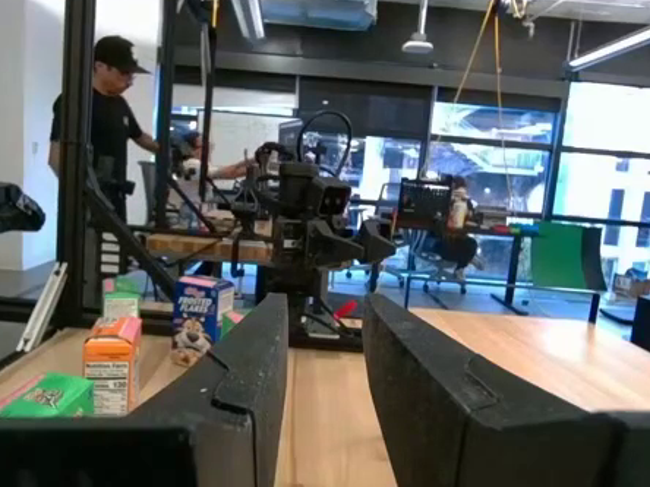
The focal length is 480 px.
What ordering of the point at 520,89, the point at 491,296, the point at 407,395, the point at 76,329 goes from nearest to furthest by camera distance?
the point at 407,395 → the point at 76,329 → the point at 491,296 → the point at 520,89

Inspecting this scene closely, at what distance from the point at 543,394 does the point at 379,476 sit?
1.348 feet

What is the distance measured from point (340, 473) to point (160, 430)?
439mm

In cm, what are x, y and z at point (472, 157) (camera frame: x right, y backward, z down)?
(141.7, -473.0, -84.1)

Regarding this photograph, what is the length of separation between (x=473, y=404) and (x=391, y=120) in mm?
4773

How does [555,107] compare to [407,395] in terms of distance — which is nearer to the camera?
[407,395]

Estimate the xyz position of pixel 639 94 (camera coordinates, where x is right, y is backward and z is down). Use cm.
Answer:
(293.6, -464.3, -140.3)

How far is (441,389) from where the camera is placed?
0.218 feet

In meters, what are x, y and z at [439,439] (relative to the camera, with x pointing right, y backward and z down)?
(0.016, -0.068, 0.027)

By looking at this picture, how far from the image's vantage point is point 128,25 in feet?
11.427

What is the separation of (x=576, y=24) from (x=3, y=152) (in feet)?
16.679

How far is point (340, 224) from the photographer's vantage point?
653 millimetres

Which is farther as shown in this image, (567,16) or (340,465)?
(567,16)

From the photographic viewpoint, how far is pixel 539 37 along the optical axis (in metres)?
4.585

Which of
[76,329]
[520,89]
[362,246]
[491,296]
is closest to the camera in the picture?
[362,246]

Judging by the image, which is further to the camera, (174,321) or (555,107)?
(555,107)

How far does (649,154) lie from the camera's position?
4.700 meters

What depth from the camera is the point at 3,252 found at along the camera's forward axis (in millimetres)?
3550

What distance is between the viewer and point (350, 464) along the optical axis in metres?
0.443

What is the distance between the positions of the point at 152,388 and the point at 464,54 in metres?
4.736

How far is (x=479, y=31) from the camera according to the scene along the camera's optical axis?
4528 millimetres

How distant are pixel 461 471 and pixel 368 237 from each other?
0.563 meters

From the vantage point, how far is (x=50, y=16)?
352.6 cm
